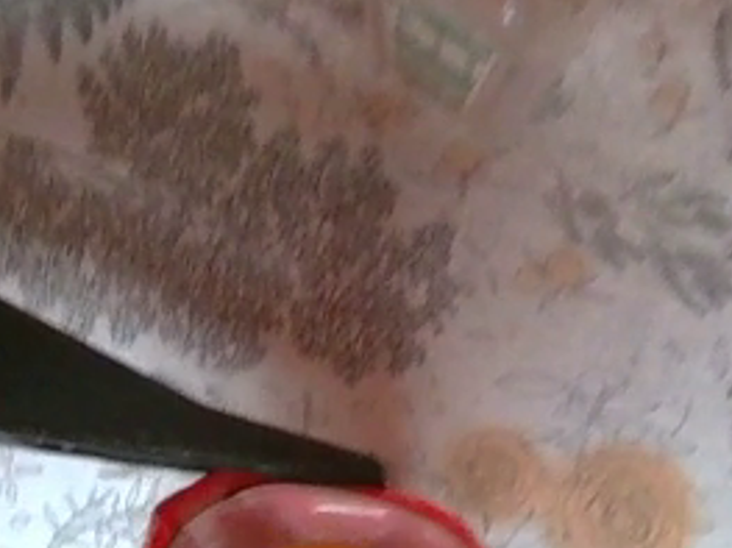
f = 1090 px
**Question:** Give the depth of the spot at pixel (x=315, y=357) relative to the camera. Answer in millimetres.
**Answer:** 340 millimetres

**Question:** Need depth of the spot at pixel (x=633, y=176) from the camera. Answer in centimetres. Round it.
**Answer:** 34 centimetres

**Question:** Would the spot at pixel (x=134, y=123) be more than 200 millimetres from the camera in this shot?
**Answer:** yes

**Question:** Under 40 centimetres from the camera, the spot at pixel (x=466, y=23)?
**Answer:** yes

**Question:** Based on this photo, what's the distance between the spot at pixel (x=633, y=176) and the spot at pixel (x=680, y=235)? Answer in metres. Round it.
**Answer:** 0.02 metres

